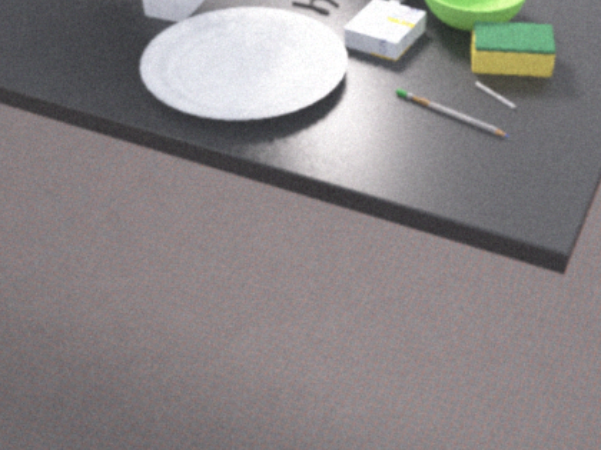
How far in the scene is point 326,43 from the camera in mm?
1182

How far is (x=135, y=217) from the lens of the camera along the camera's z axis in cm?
232.7

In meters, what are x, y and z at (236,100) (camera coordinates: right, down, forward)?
(-0.073, -0.144, 1.114)

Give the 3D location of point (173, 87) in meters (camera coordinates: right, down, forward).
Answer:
(-0.146, -0.159, 1.123)

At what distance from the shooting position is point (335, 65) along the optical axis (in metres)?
1.144

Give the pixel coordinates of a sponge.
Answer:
(512, 49)

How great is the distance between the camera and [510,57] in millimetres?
1130

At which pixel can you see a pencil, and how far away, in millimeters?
[450,112], 1084 millimeters

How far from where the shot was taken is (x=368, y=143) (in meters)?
1.054

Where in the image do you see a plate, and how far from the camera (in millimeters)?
(243, 63), 1171 millimeters

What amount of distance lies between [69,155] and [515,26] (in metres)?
1.603

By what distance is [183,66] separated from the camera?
3.829 ft

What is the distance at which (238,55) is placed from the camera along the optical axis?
1.186 m

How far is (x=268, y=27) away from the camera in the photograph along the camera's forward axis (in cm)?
122.0
